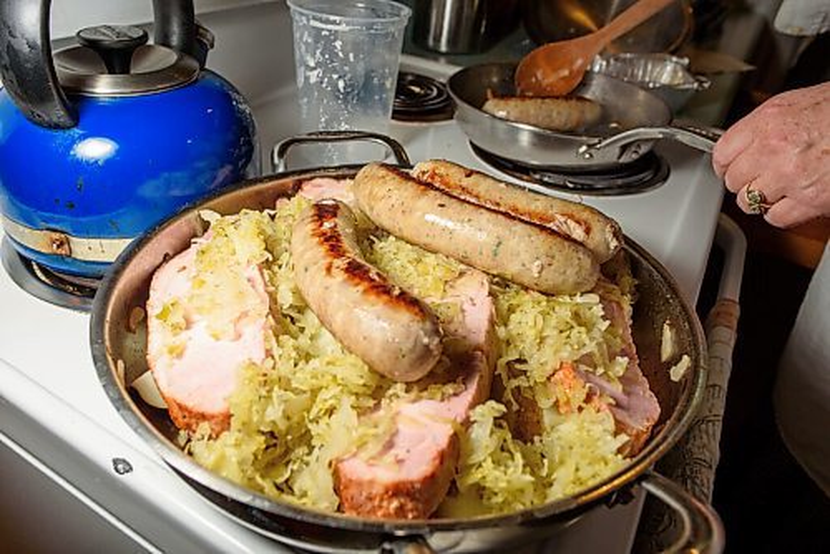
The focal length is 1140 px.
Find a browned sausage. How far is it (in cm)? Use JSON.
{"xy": [473, 233], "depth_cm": 68.2}
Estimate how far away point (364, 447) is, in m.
0.593
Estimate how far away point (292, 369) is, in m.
0.633
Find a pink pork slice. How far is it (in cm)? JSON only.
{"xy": [427, 423], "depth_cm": 60.4}
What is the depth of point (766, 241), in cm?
122.5
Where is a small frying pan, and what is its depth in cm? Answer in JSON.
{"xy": [560, 146], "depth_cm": 94.8}
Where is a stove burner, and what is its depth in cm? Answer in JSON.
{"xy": [586, 178], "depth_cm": 99.8}
